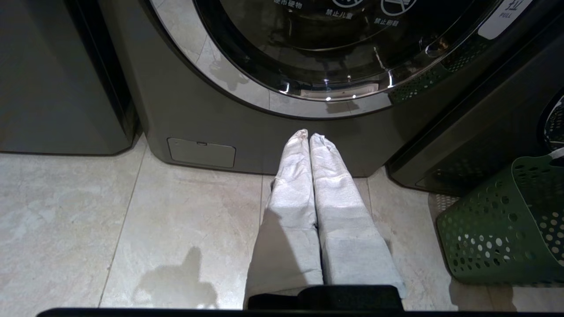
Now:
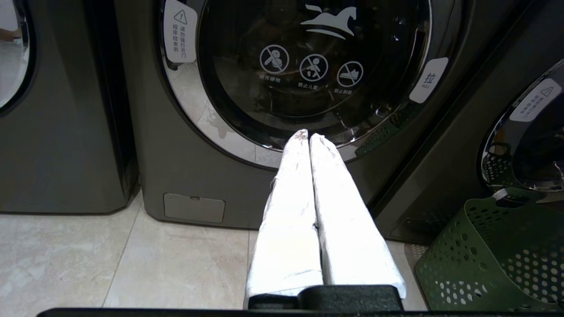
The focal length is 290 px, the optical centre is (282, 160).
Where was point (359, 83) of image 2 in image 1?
[410, 9]
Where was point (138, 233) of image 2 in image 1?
[145, 176]
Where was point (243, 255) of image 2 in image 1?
[256, 201]
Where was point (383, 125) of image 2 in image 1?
[432, 67]
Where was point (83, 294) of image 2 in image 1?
[96, 238]
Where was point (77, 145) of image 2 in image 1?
[59, 85]
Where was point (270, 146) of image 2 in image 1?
[286, 90]
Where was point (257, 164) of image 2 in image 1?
[270, 110]
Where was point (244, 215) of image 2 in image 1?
[257, 161]
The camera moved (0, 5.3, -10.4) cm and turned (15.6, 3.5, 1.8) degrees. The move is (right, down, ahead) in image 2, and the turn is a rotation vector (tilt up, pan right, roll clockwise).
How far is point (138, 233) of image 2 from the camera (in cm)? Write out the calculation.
Match in image 1: (145, 176)
Lens distortion: small
Corrected for the turn = (145, 176) rotated by (-15.6, -3.5, -1.8) degrees = (116, 266)
Disparity in y = 266 − 233 = 33 px
Pixels from centre = 266 − 160 = 106 px
Depth = (focal length × move down − pixels from centre × move ahead) / disparity = (290 × 5.3 − 106 × (-10.4)) / 33 = (1537 − (-1102.4)) / 33 = 2639.4 / 33 = 80.0 cm
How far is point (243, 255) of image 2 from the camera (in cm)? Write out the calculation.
Match in image 1: (256, 201)
Lens distortion: small
Corrected for the turn = (256, 201) rotated by (-15.6, -3.5, -1.8) degrees = (238, 289)
Disparity in y = 289 − 255 = 34 px
Pixels from centre = 289 − 160 = 129 px
Depth = (focal length × move down − pixels from centre × move ahead) / disparity = (290 × 5.3 − 129 × (-10.4)) / 34 = (1537 − (-1341.6)) / 34 = 2878.6 / 34 = 84.7 cm
